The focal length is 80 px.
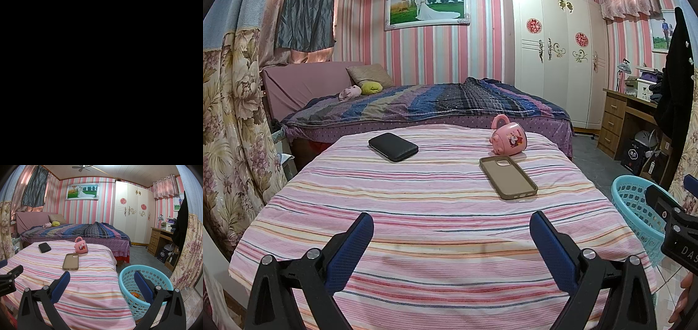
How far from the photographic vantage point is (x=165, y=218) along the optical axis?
1.729 metres

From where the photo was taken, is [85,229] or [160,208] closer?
[85,229]

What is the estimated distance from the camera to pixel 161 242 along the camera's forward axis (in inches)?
62.11

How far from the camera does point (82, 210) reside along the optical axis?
2.694m

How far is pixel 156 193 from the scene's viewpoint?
173.3cm

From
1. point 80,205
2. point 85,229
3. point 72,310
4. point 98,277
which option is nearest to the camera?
point 72,310

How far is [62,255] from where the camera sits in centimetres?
42.7

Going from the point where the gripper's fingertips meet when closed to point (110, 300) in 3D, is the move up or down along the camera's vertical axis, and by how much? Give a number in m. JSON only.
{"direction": "down", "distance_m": 0.113}

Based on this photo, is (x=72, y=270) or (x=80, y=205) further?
(x=80, y=205)

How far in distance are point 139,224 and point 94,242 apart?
199.6cm

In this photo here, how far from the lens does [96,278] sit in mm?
277

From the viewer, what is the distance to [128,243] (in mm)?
1067

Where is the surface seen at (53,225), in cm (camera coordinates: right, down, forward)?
(-130.9, -61.8, 177.4)

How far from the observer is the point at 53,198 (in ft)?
7.267

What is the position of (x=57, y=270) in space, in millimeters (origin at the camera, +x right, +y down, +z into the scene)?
(-191, 96, 292)

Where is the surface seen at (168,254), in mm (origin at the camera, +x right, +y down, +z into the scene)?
(1528, 146, 1320)

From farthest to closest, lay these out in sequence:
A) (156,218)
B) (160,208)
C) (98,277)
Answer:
(156,218)
(160,208)
(98,277)

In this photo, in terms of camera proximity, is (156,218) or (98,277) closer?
(98,277)

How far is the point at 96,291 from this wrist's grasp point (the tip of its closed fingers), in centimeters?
13.4

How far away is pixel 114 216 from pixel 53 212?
2437 millimetres

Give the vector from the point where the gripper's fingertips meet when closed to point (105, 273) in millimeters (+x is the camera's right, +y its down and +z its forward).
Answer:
(15, 67, 181)

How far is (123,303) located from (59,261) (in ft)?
1.135

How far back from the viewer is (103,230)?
1.253 metres

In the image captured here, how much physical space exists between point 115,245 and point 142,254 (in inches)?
47.95

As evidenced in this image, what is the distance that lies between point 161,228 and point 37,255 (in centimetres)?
269.3

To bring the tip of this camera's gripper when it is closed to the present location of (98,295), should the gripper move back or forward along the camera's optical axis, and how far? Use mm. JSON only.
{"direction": "forward", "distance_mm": 77}

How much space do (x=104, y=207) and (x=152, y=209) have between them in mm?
1841
